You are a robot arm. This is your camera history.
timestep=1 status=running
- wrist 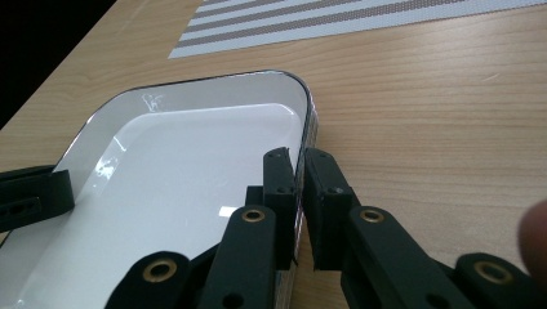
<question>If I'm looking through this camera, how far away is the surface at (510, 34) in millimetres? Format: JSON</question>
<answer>{"result_mm": 147}</answer>
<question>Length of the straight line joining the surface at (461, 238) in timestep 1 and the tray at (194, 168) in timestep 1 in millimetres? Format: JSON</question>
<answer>{"result_mm": 133}</answer>
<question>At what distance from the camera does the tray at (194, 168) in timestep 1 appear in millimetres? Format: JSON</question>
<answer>{"result_mm": 163}</answer>
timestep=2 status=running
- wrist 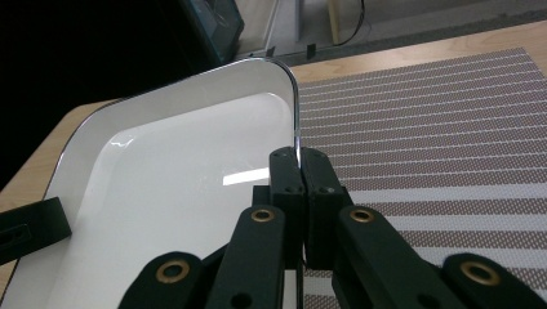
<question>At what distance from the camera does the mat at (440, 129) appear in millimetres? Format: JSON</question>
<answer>{"result_mm": 234}</answer>
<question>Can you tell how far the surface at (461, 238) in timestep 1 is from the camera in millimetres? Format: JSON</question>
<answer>{"result_mm": 105}</answer>
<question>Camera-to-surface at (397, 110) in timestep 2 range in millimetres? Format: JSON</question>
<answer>{"result_mm": 260}</answer>
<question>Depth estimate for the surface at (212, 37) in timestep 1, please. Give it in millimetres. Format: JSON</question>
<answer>{"result_mm": 249}</answer>
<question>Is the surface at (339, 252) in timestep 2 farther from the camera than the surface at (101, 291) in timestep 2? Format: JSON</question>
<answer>{"result": false}</answer>
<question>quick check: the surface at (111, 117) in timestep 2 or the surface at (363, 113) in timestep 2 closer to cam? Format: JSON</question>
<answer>{"result": "surface at (111, 117) in timestep 2"}</answer>
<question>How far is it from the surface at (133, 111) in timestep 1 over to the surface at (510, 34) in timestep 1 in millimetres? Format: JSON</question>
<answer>{"result_mm": 231}</answer>
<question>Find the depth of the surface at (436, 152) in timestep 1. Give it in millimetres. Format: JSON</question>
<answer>{"result_mm": 126}</answer>
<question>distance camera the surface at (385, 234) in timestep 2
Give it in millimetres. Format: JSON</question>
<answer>{"result_mm": 63}</answer>
